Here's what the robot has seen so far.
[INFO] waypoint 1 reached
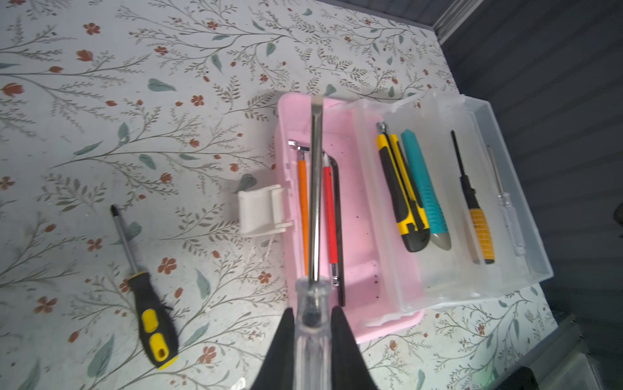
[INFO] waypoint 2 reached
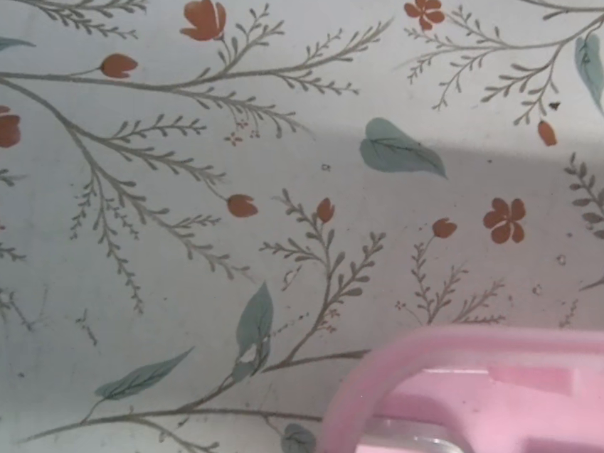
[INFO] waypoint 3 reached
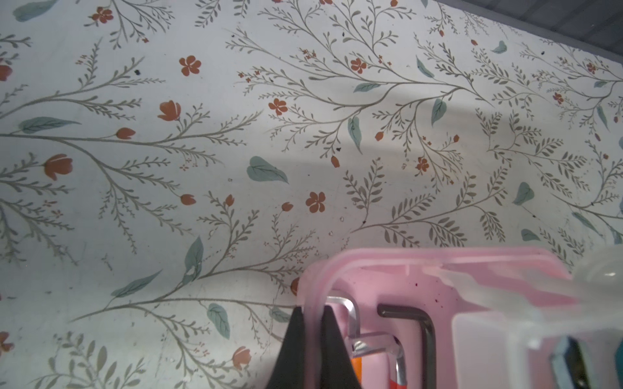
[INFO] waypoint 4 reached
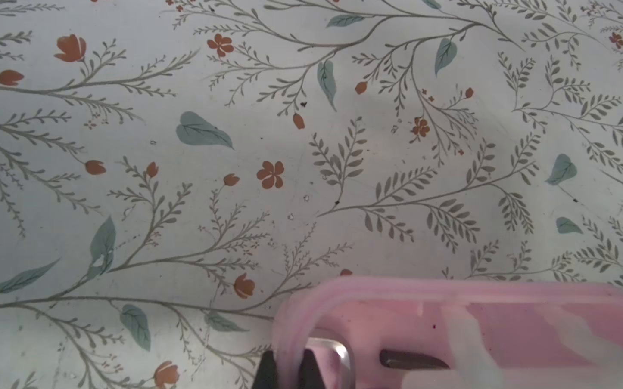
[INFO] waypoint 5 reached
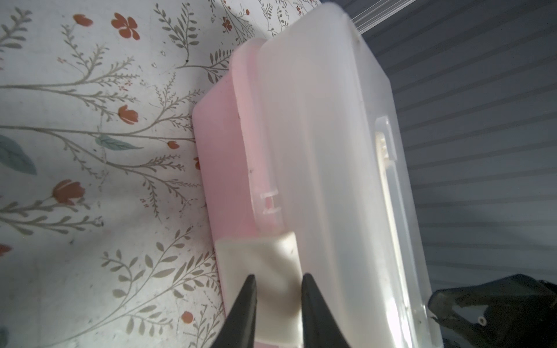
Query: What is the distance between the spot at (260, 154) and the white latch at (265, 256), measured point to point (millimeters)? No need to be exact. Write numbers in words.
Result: Forty-nine millimetres.
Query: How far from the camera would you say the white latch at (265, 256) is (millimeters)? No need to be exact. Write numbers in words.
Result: One hundred millimetres.
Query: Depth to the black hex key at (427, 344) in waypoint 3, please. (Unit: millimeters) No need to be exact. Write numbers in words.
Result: One hundred fifty-eight millimetres.
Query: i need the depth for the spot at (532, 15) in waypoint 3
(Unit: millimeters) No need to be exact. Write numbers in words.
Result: Three hundred three millimetres.
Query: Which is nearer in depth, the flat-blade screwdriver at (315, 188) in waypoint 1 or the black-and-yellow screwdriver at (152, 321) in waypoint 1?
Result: The flat-blade screwdriver.
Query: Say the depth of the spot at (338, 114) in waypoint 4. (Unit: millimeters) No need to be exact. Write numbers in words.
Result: One hundred eighty-nine millimetres.
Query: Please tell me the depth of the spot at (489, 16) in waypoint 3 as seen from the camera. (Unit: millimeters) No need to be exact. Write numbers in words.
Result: Two hundred seventy-two millimetres.
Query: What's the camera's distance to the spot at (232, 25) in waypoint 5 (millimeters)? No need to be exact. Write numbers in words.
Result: Two hundred twenty millimetres.
